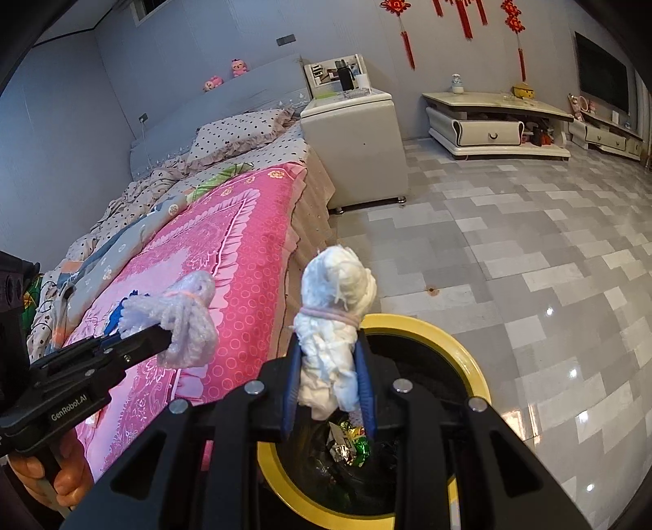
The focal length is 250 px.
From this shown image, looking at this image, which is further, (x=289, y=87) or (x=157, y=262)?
(x=289, y=87)

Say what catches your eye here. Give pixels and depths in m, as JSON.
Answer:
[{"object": "bin", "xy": [428, 327], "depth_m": 0.295}]

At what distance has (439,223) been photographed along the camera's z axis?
3.676 ft

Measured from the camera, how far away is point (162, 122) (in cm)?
174.8

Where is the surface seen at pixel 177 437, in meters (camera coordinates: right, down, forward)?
(-0.043, 0.046, 0.052)

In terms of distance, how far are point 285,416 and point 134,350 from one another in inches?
4.57

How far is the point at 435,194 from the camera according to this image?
4.260ft

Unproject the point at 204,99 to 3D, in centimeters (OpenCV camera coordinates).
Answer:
(-108.9, -160.2, 163.0)

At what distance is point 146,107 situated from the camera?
1.700 m

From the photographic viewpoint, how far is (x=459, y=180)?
1.347 metres

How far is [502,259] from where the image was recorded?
86.7 centimetres

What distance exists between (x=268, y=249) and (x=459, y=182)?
1.390 meters

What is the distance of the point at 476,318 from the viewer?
744 mm

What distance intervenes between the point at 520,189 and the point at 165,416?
5.796 ft

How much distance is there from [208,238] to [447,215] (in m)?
1.110

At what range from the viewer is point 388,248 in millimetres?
1101

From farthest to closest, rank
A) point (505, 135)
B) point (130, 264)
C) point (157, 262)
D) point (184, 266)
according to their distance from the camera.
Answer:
point (505, 135) > point (130, 264) > point (157, 262) > point (184, 266)

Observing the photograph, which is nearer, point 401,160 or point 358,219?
point 401,160
